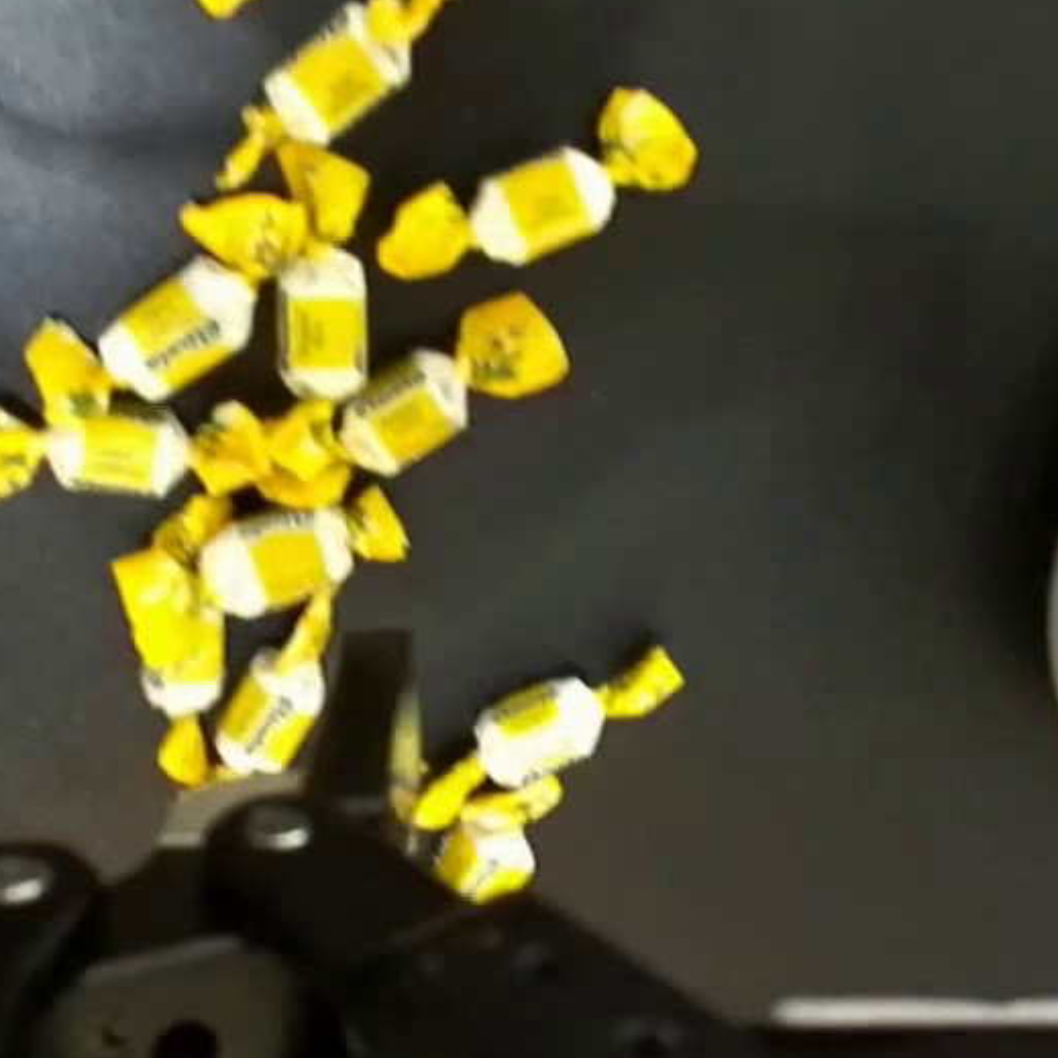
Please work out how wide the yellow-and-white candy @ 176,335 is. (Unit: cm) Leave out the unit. 1.7
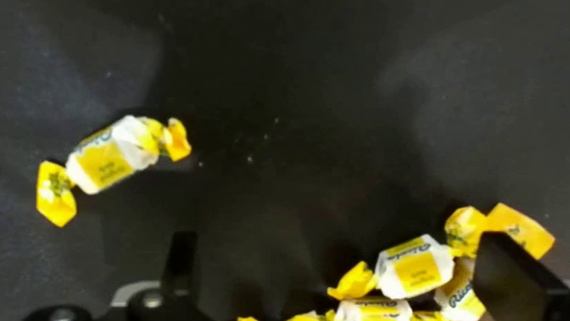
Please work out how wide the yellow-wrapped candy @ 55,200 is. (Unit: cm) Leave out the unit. 1.1
